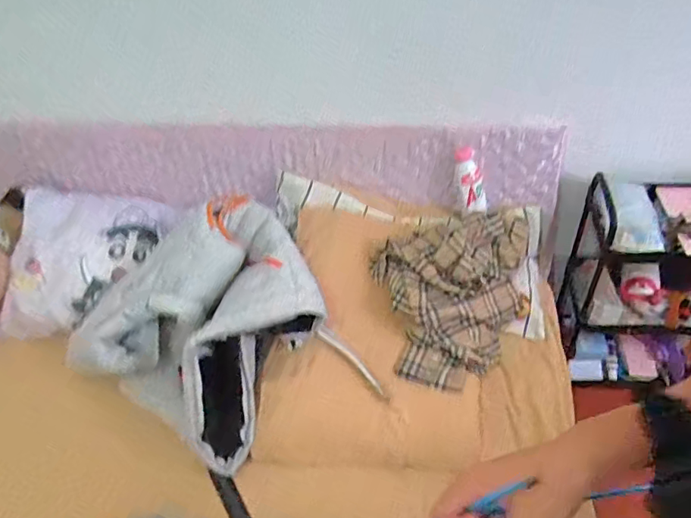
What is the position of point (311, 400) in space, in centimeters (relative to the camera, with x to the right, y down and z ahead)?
(-6.3, 27.1, 103.2)

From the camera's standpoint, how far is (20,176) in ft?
4.999

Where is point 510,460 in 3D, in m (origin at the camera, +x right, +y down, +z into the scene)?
(0.127, 0.155, 0.401)

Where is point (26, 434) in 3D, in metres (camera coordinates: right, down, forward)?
(-0.757, 0.419, 1.341)

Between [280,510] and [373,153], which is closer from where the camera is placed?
[280,510]

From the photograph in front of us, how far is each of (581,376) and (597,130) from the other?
76.2 cm

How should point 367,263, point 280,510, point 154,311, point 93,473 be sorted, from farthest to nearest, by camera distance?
point 93,473
point 367,263
point 154,311
point 280,510

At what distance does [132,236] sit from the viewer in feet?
4.279

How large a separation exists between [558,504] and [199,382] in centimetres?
74.3

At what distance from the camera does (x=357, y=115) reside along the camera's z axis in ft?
3.983

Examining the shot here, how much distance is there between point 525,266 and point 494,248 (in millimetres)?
90

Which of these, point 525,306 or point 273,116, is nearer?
point 525,306

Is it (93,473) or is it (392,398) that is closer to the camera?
(392,398)

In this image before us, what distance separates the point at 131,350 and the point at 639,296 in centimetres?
111.7

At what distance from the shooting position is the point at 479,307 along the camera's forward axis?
1.085 meters

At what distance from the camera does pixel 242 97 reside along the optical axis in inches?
47.81

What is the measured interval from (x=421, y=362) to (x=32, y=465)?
98.5cm

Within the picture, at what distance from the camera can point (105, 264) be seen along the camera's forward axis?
1.274 m

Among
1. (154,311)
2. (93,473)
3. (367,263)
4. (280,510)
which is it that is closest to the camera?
(280,510)

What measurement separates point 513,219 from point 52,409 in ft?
3.920

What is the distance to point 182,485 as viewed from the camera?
1.455 metres

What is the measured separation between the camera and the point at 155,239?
1321 mm

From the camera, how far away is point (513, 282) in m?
1.126
